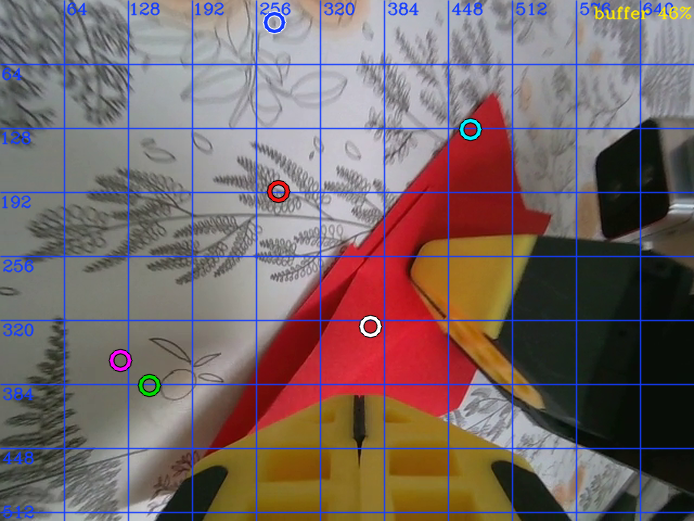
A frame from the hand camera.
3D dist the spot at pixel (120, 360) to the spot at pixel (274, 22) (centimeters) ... 9.0
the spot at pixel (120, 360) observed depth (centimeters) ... 9.3
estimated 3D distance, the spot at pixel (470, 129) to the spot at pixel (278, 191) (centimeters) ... 9.1
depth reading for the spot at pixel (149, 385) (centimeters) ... 9.8
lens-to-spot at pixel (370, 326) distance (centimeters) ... 14.0
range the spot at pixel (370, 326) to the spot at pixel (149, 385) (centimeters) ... 6.9
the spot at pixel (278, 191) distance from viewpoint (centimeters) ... 11.5
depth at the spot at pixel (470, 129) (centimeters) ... 16.7
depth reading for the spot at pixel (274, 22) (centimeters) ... 10.8
